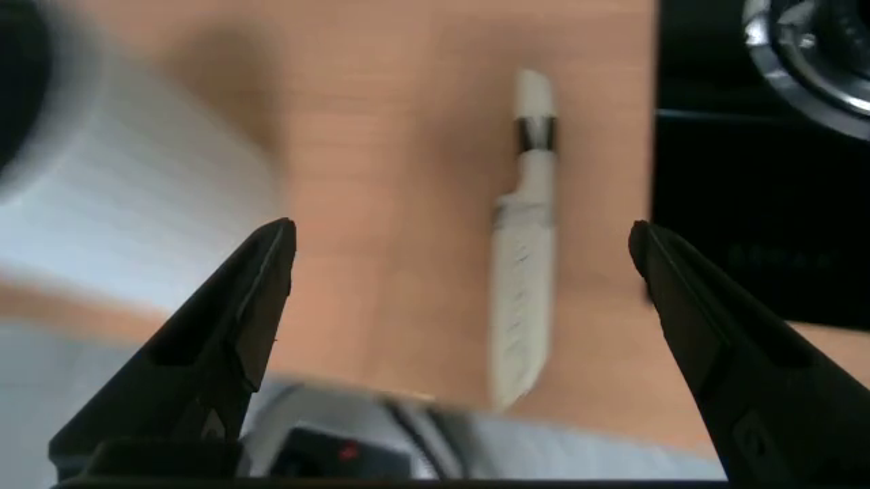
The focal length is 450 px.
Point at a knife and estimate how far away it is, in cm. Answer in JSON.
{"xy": [528, 272], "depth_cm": 32.6}
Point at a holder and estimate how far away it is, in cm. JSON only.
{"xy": [123, 177], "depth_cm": 23.2}
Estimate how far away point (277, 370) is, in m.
0.35
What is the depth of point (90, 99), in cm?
21.2
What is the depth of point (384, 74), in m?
0.42
